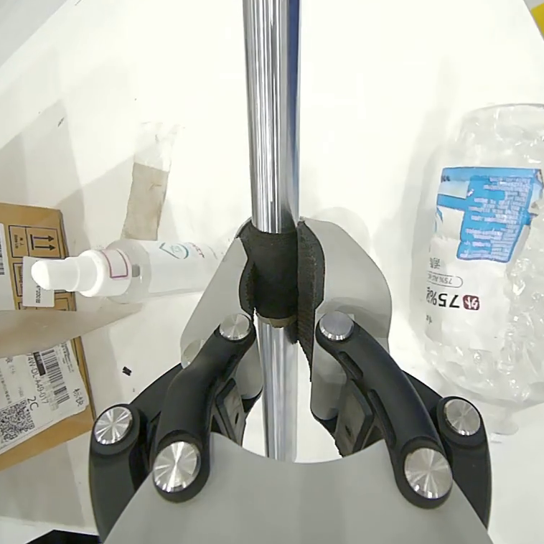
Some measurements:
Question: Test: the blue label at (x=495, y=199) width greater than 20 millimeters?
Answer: yes

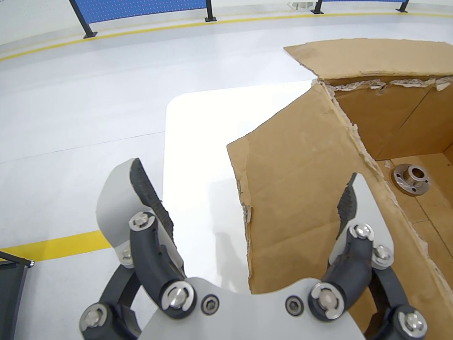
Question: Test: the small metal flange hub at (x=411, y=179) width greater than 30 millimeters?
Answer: yes

